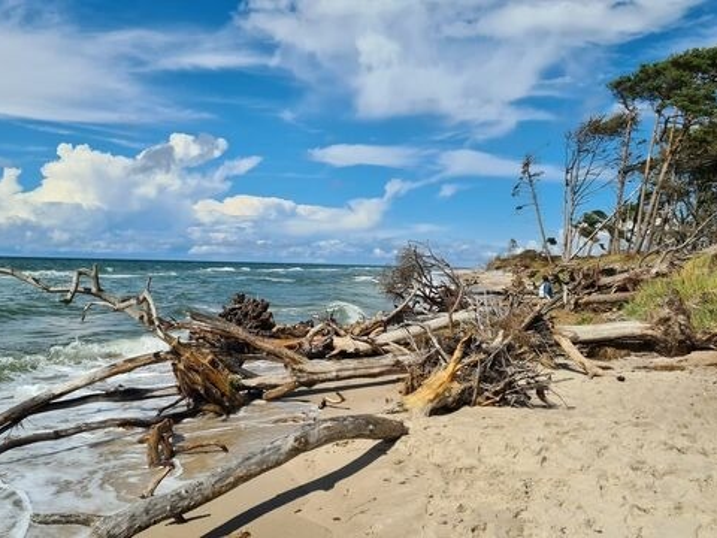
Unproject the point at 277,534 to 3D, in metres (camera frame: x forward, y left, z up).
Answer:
(4.38, 0.49, -1.58)

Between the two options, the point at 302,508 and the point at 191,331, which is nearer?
the point at 302,508

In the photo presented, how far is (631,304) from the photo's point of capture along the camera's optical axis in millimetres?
11849

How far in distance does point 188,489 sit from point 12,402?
6.19 meters

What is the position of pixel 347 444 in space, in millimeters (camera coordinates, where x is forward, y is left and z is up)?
(5753, 89, -1372)

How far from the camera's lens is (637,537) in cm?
390

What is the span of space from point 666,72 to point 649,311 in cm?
2110

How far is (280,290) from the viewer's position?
35.8 metres

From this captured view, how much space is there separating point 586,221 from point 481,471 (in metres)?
41.9

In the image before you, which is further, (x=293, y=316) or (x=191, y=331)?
(x=293, y=316)

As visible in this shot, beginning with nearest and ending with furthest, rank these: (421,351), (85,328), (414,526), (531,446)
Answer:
(414,526)
(531,446)
(421,351)
(85,328)

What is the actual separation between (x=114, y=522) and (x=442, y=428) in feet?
9.21

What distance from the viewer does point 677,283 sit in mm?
11801

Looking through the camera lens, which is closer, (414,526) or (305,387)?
(414,526)

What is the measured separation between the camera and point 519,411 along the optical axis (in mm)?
6361

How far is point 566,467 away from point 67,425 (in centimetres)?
556

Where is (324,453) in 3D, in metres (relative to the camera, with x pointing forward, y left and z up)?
(5.67, 0.26, -1.42)

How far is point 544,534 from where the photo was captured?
4.00 m

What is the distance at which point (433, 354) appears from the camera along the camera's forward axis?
7701 millimetres

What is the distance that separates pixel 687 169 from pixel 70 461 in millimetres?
31530

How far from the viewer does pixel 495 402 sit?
668 cm

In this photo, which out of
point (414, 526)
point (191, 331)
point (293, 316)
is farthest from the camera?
point (293, 316)

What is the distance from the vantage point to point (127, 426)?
289 inches
